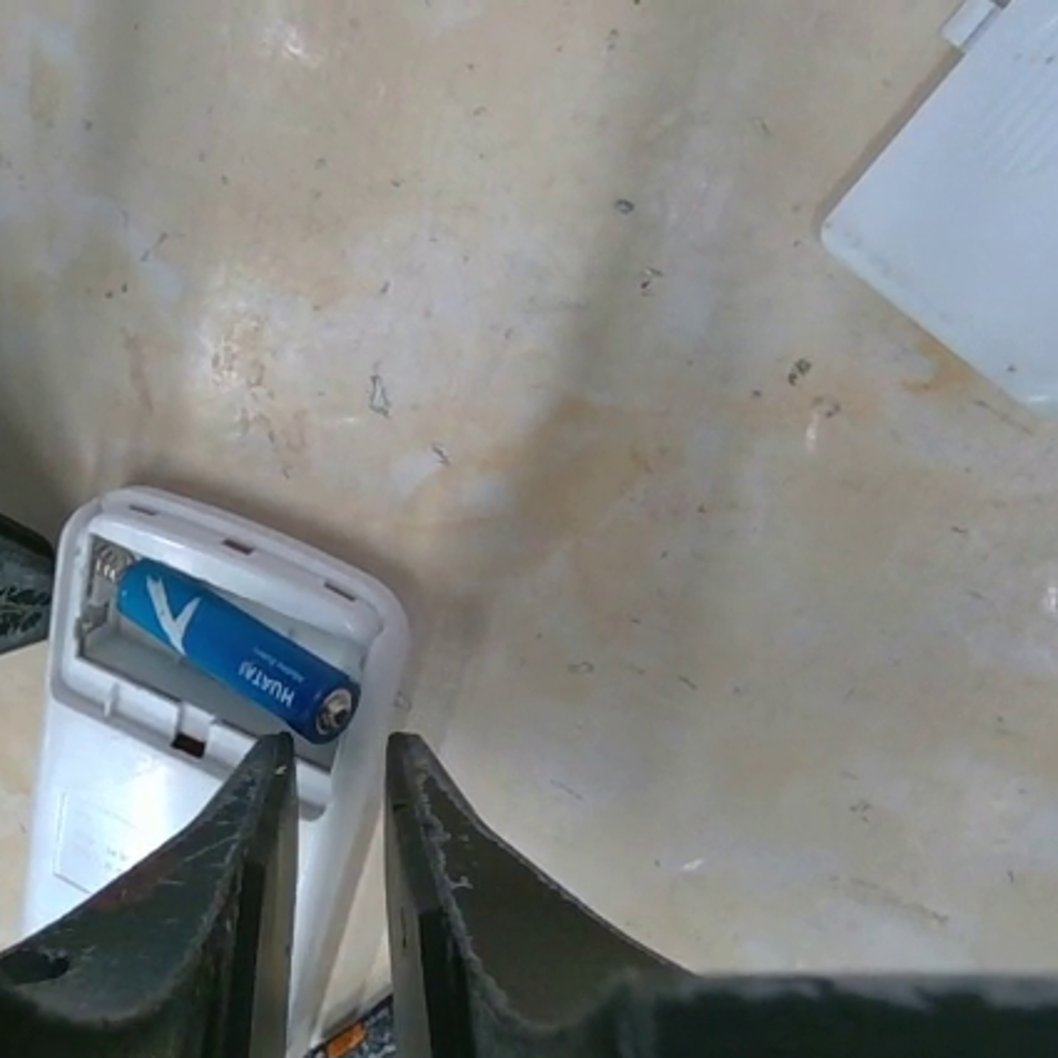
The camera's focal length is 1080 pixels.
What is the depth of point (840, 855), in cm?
14.6
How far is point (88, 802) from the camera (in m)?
0.172
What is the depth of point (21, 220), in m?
0.161
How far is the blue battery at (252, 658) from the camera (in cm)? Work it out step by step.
Actual size ≈ 4.0 cm
Opposite edges: (122, 572), (346, 720)
Size in the image = √((346 − 122)² + (720 − 572)²) = 268 px
Depth = focal length × actual size / size in the image = 1080 × 4.0 / 268 = 16.1 cm
